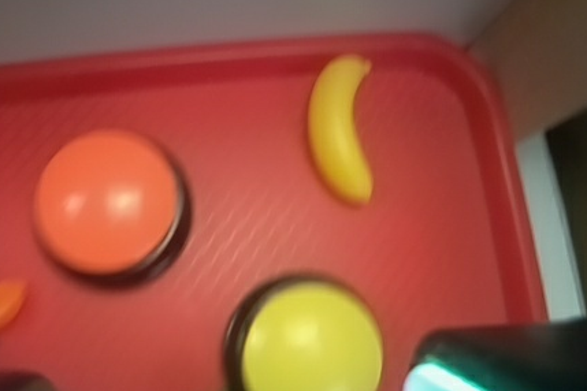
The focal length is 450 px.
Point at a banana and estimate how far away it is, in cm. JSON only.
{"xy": [338, 130], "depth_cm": 25.8}
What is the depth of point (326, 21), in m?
0.267
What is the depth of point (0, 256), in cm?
25.2
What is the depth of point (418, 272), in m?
0.274
